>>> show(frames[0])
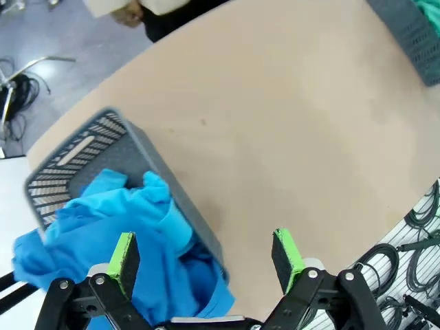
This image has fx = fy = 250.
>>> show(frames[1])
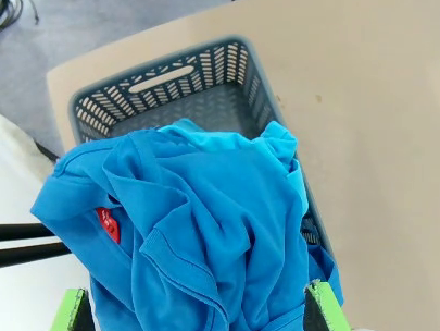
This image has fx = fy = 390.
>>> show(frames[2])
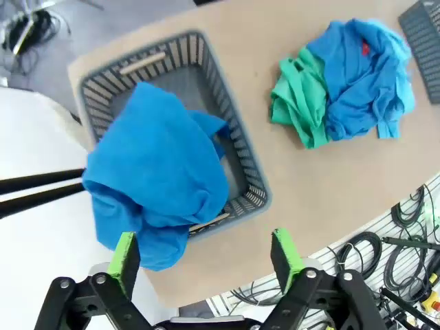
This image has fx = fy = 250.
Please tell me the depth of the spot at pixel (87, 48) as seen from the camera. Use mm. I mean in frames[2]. 1277
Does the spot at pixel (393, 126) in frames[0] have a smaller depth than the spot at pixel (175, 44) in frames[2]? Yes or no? No
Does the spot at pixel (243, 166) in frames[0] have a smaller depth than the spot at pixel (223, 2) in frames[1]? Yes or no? Yes
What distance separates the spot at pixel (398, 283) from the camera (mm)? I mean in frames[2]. 696
